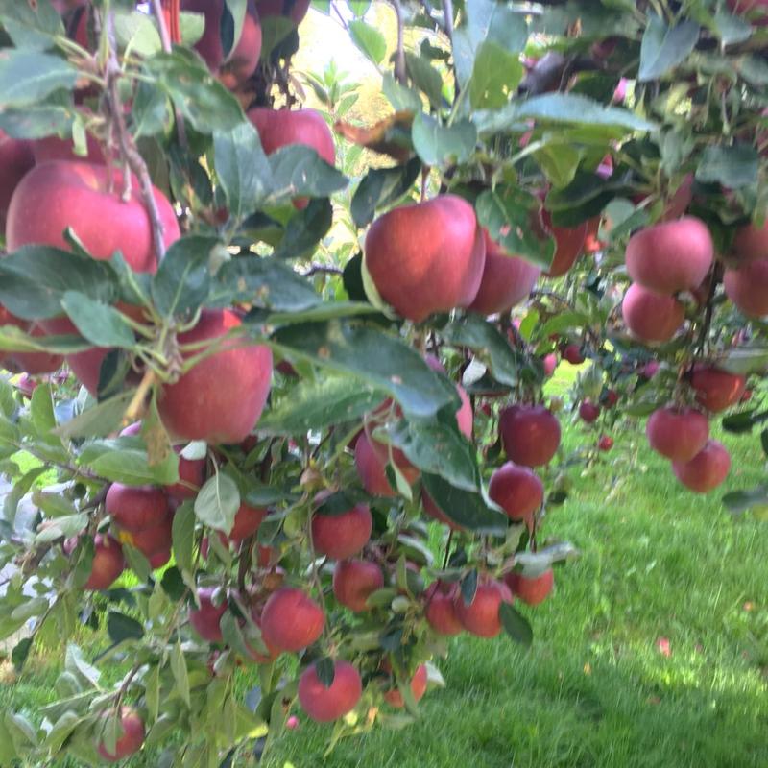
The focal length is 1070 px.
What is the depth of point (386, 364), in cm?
47.9
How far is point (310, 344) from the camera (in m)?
0.477
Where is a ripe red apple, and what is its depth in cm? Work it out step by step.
Pixel: (86, 213)
Opposite edges: (12, 198), (179, 234)
Size in the image = sqrt((179 - 12)**2 + (234 - 198)**2) = 171 px
Physical size ~ 8.0 cm
Distance from the camera = focal length * physical size / size in the image = 1070 * 8.0 / 171 = 50.1 cm
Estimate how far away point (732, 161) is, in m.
0.694
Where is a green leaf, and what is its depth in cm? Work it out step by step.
Pixel: (370, 362)
Opposite edges: (279, 329), (458, 402)
Size in the image = sqrt((458 - 279)**2 + (402 - 329)**2) = 193 px
Physical size ~ 8.6 cm
Distance from the camera = focal length * physical size / size in the image = 1070 * 8.6 / 193 = 47.7 cm
